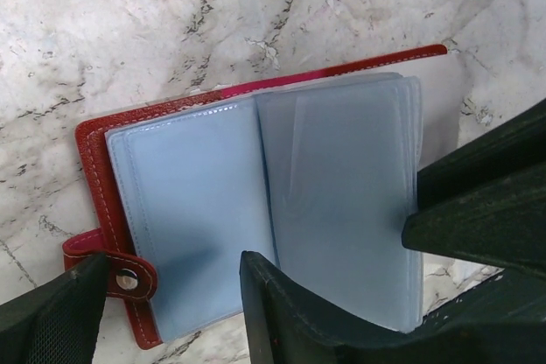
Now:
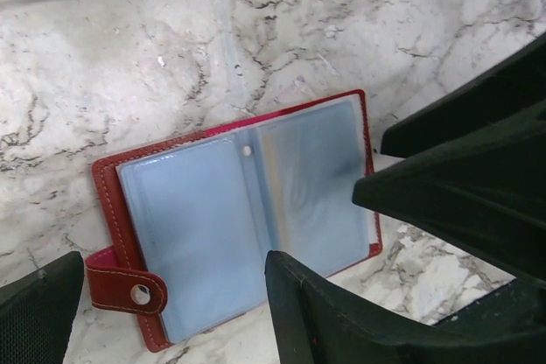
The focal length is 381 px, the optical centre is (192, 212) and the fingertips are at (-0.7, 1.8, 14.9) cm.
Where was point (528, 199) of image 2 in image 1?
out of view
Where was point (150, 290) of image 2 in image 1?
[138, 276]
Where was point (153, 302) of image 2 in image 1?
[141, 287]
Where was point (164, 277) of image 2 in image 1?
[153, 262]
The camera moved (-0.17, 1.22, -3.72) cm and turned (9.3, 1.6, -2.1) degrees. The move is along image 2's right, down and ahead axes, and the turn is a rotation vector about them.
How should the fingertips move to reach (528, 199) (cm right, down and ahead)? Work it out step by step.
In image 1: out of view, so can't triangulate
Estimated depth ≈ 13.5 cm
Right of the camera ≈ 12.1 cm
Down from the camera ≈ -0.5 cm
From the fingertips = (right, down, depth) - fingertips = (12.1, -0.5, 13.5) - (-0.7, 1.8, 14.9) = (12.8, -2.3, -1.4) cm
Is that point where the fingertips would close? no
